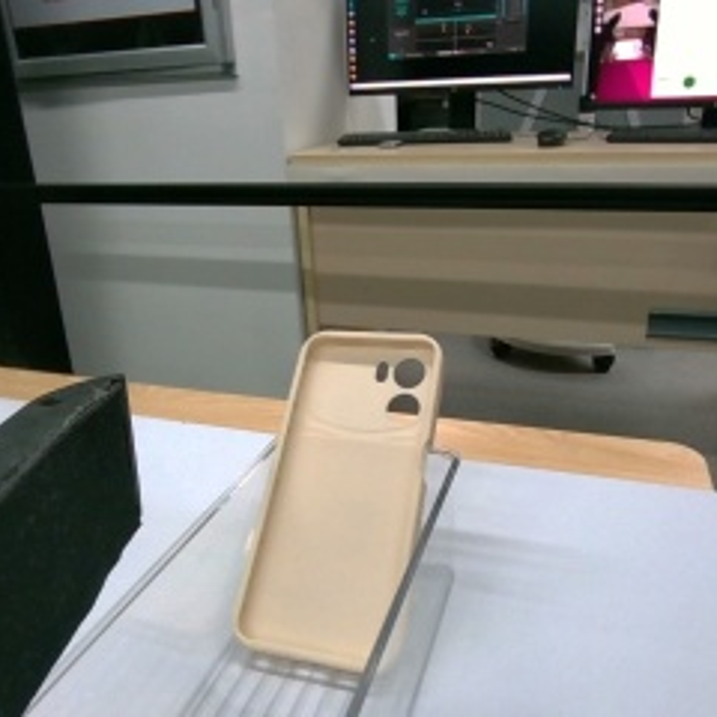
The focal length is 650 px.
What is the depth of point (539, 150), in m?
1.361
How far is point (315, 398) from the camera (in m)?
0.356
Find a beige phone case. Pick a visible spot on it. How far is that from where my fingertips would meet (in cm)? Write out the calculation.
Where the fingertips would meet: at (429, 395), depth: about 11.2 cm
Beige phone case: at (339, 530), depth: about 31.5 cm
Forward = object depth - fingertip depth = 31.5 - 11.2 = 20.3 cm
Right of the fingertips: about -2.8 cm
Down from the fingertips: about 7.7 cm
Total distance = sqrt(forward^2 + right^2 + down^2) = sqrt(20.3^2 + (-2.8)^2 + 7.7^2) = 21.9 cm
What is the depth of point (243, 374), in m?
1.758
